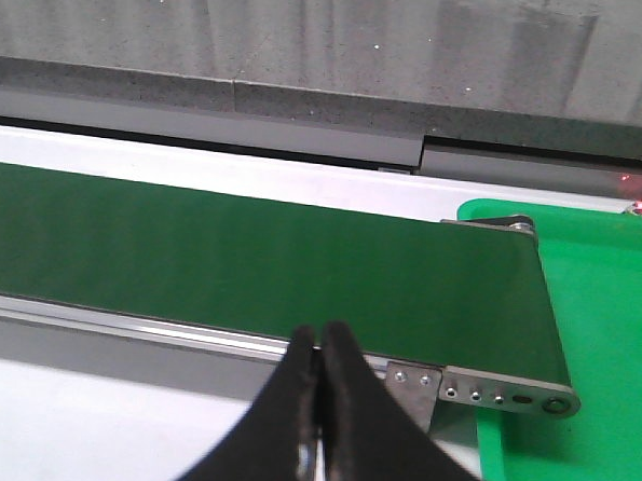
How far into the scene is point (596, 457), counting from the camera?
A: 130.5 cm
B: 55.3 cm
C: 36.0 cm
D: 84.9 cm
C
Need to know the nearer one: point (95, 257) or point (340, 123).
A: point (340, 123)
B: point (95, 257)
B
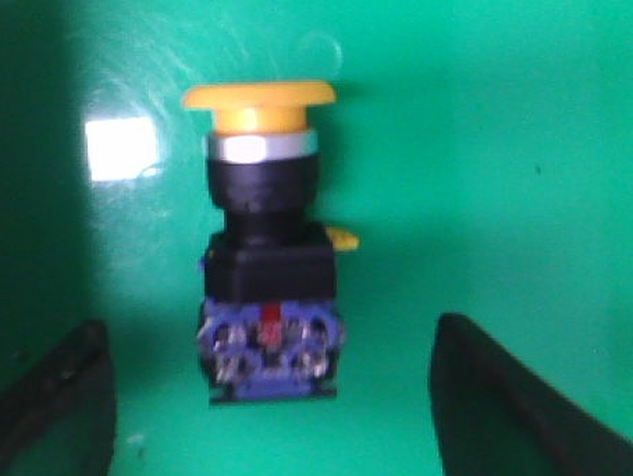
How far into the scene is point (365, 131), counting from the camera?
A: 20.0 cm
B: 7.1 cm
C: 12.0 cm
A
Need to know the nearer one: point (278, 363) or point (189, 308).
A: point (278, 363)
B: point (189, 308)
A
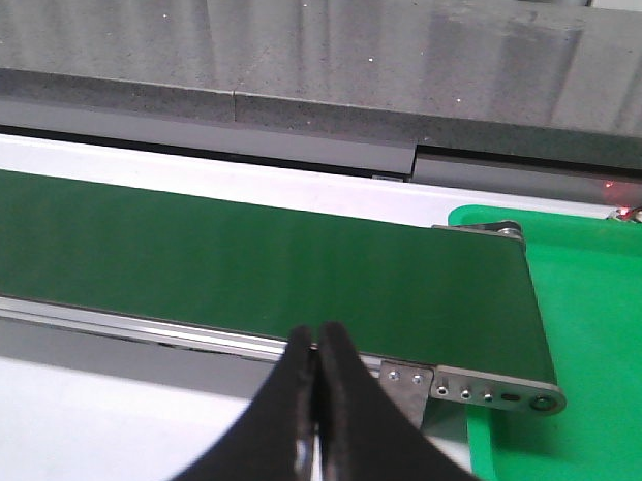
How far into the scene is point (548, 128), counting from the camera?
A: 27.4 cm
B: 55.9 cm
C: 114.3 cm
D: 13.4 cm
B
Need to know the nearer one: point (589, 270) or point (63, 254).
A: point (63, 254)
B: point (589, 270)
A
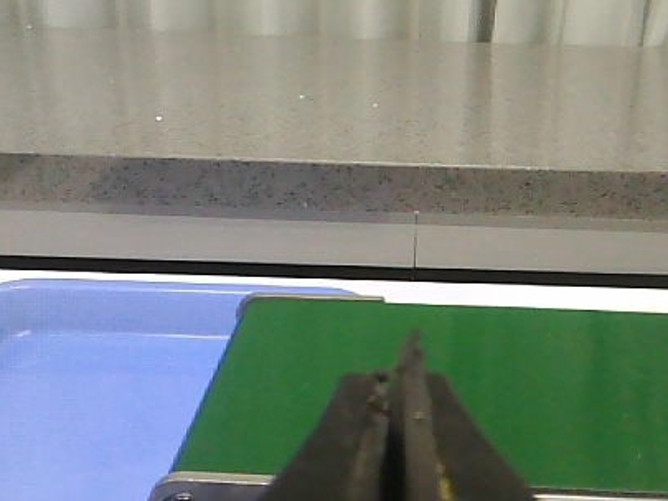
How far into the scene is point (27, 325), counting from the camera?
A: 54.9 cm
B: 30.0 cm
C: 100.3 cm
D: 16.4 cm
A
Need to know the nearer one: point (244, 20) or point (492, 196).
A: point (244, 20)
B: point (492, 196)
B
